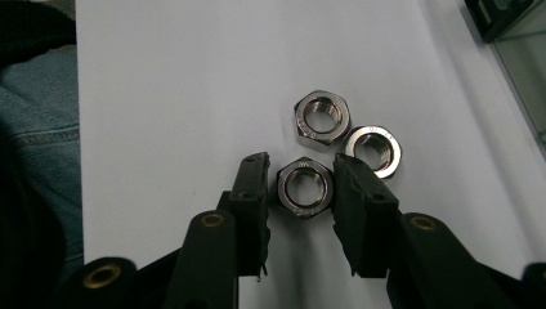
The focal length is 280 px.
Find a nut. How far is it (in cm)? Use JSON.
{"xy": [321, 101], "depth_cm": 11.3}
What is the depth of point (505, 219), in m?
0.109
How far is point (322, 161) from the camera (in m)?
0.116
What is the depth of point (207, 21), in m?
0.136
